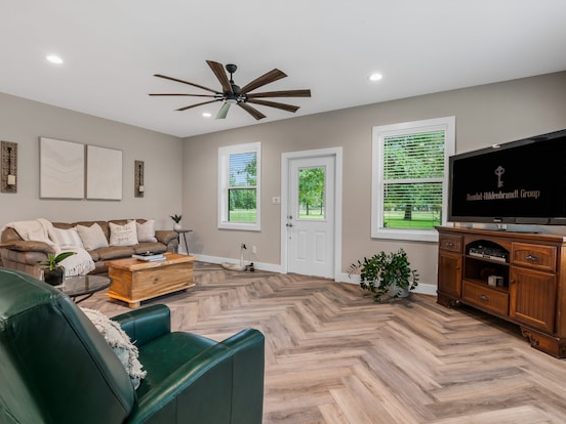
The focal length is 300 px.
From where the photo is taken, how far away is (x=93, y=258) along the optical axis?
4.14 meters

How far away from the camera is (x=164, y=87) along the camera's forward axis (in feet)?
12.4

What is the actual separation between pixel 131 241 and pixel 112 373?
4587 millimetres

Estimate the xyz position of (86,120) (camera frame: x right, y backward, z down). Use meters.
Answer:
(-3.20, -4.86, -1.49)

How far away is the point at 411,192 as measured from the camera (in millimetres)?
4165

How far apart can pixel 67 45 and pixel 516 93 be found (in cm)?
474

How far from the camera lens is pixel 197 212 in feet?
20.5

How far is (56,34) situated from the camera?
2.62 metres

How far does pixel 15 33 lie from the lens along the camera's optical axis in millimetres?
2612

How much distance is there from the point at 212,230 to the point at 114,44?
3776 millimetres

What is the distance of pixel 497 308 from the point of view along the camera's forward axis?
2894mm

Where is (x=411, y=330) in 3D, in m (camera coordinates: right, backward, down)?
(1.21, -2.86, 1.11)

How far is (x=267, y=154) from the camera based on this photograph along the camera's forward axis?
17.4 feet

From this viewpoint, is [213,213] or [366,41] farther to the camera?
[213,213]

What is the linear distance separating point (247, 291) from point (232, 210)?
222 centimetres

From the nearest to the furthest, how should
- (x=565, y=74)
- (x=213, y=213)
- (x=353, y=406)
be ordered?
(x=353, y=406) < (x=565, y=74) < (x=213, y=213)

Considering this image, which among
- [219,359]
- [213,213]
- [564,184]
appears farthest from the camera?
[213,213]

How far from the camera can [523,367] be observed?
2251 millimetres

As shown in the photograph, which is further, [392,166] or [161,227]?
[161,227]

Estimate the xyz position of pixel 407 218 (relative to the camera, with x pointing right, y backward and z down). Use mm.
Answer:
(1707, -4185, 92)

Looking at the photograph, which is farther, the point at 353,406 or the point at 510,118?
the point at 510,118

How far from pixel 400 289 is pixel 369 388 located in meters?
2.13

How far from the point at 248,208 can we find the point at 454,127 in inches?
137
